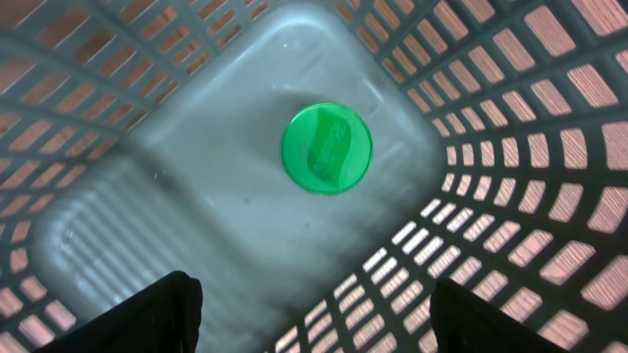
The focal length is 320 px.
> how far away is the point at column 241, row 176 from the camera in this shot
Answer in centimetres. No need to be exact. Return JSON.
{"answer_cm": 30}
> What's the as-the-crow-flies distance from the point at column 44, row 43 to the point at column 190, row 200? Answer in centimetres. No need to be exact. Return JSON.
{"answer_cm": 17}
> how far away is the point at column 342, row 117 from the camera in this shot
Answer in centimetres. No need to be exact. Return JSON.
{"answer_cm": 22}
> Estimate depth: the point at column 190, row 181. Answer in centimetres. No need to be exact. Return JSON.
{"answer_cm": 30}
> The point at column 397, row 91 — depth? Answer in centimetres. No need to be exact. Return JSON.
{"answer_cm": 30}
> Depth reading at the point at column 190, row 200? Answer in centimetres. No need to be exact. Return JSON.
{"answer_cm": 30}
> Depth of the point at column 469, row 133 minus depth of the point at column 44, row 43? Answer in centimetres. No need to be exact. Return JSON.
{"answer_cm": 10}
